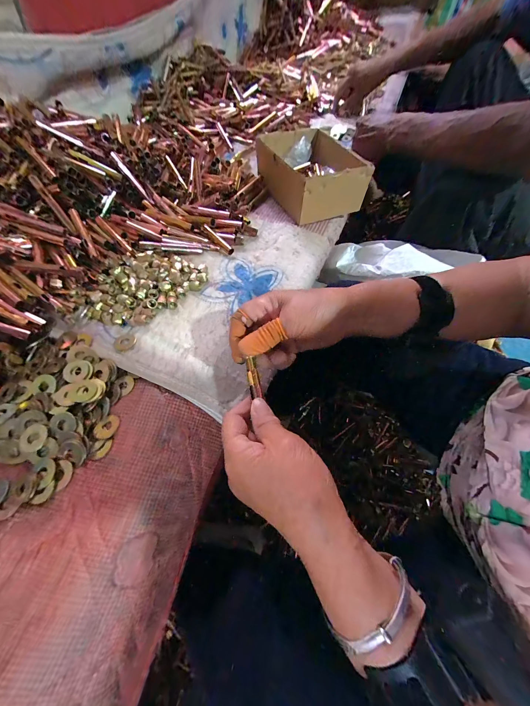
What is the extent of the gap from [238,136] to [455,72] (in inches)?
24.10

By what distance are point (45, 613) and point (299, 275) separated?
416 millimetres

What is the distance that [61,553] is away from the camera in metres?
0.196

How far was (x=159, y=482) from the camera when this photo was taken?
237 millimetres

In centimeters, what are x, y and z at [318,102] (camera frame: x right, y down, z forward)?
(14.6, -68.1, 69.7)

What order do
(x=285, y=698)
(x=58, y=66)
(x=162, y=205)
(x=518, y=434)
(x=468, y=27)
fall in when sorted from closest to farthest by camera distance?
(x=518, y=434) < (x=162, y=205) < (x=58, y=66) < (x=285, y=698) < (x=468, y=27)

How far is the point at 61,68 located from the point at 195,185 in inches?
11.95

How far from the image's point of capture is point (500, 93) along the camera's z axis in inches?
30.72

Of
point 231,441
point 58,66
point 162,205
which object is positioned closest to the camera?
point 231,441

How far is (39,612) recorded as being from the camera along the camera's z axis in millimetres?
182

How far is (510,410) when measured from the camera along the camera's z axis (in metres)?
0.226

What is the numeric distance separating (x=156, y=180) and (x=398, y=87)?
2.596 ft

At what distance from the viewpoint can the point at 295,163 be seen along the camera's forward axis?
0.505 meters

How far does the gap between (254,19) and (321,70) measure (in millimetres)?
277

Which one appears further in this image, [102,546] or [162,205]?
[162,205]

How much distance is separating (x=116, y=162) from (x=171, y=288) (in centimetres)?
24.8

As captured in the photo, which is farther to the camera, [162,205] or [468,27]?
[468,27]

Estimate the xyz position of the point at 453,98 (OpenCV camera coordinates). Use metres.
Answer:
(0.549, -0.745, 0.749)

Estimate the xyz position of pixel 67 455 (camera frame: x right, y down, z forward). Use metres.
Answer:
(-0.181, 0.094, 0.235)

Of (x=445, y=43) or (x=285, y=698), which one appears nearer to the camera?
(x=285, y=698)

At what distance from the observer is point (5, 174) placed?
1.097 ft

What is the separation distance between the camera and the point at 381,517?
1.781 ft

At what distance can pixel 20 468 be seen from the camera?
229 mm
